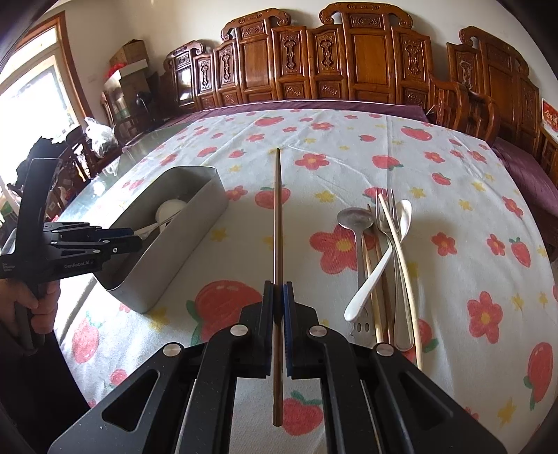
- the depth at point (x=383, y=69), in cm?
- About 78 centimetres.
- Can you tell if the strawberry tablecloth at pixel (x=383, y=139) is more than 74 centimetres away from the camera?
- no
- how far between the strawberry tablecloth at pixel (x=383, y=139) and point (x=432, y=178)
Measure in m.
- Around 0.15 metres.
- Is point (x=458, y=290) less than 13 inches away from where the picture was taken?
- yes
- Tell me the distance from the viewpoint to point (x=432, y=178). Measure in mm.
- Somewhere near 268 millimetres.
